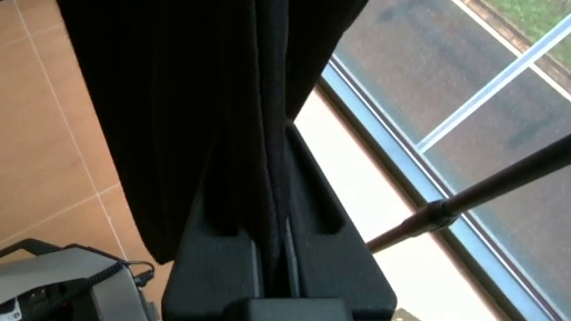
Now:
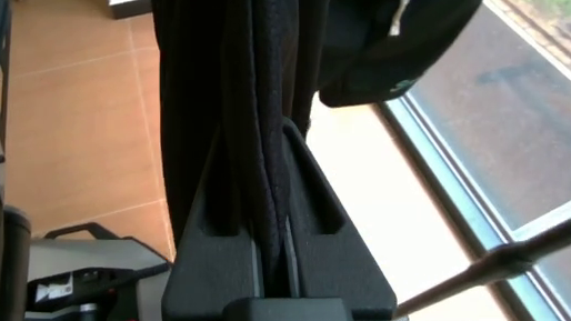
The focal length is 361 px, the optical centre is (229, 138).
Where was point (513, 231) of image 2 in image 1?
[424, 153]
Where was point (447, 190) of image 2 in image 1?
[368, 129]
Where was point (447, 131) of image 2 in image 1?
[361, 73]
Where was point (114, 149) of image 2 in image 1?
[33, 150]
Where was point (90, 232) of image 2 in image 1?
[27, 250]
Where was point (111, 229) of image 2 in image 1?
[50, 241]
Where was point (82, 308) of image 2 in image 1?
out of view
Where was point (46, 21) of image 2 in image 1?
out of view
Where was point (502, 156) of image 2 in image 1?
[410, 90]
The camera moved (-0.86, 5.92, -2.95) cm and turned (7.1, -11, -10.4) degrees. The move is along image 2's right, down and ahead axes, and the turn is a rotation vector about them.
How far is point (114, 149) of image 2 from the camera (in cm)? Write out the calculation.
Match in image 1: (33, 150)
Lens distortion: small
Without the rotation = (33, 150) rotated by (-7.1, 11, 10.4) degrees = (111, 165)
Disparity in y = 165 - 149 = 16 px
Pixels from centre = 165 - 138 = 27 px
Depth = (focal length × move down - pixels from centre × move ahead) / disparity = (361 × 5.92 - 27 × (-2.95)) / 16 = (2137.12 - (-79.65)) / 16 = 2216.77 / 16 = 138.5 cm
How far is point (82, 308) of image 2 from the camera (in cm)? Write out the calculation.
Match in image 1: out of view, so can't triangulate
Estimated depth ≈ 90.9 cm
